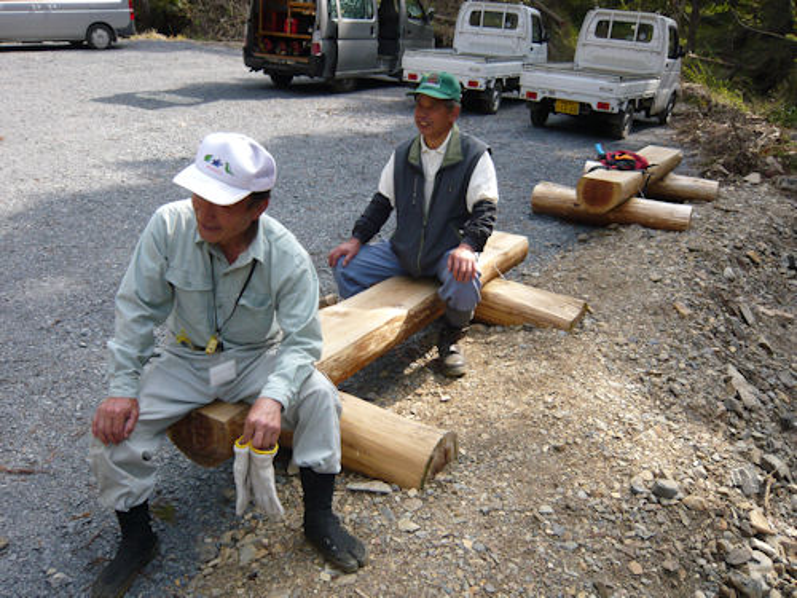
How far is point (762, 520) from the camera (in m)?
3.020
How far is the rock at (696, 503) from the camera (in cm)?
298.2
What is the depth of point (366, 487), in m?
2.928
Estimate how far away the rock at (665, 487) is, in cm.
299.6
